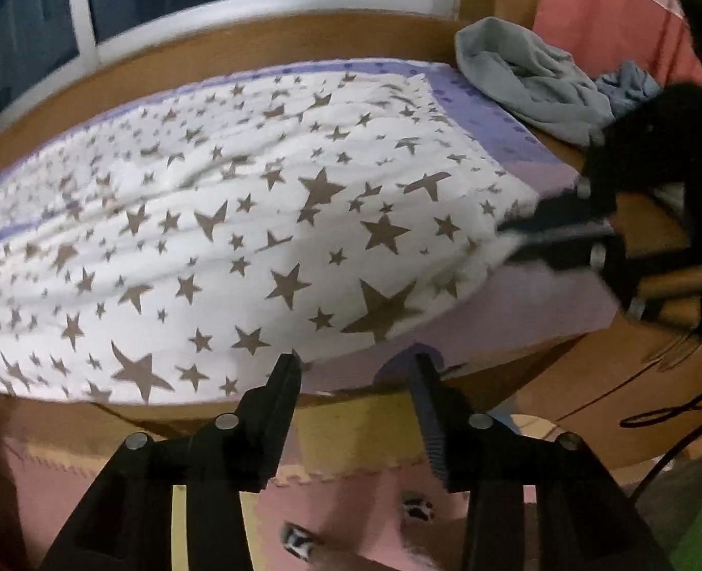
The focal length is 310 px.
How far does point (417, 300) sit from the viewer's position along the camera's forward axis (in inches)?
5.48

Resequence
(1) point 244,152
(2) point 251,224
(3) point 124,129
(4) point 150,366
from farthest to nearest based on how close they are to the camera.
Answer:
(3) point 124,129, (1) point 244,152, (2) point 251,224, (4) point 150,366

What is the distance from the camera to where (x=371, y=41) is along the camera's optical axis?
0.368 metres

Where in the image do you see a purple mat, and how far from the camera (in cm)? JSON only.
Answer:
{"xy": [534, 305], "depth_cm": 15.5}

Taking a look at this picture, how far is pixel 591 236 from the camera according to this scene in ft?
0.325

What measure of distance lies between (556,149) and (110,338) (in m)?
0.416

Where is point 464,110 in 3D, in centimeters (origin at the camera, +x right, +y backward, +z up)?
(12.3, -28.6, 18.9)

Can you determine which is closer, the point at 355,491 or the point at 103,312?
the point at 103,312

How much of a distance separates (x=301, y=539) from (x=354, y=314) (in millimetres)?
787

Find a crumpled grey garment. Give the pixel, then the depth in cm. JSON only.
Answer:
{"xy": [524, 85], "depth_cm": 29.4}

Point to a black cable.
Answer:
(683, 408)

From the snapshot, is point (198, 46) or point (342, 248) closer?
point (342, 248)

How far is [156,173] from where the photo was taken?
199mm

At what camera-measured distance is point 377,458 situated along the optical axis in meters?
0.755

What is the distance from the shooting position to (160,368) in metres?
0.131

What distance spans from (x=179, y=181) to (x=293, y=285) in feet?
0.433

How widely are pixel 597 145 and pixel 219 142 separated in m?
0.249

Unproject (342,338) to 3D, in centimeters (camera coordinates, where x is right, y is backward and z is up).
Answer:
(-0.4, -13.7, -2.3)

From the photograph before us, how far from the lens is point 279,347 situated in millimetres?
135

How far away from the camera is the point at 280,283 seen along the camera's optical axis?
0.139 meters
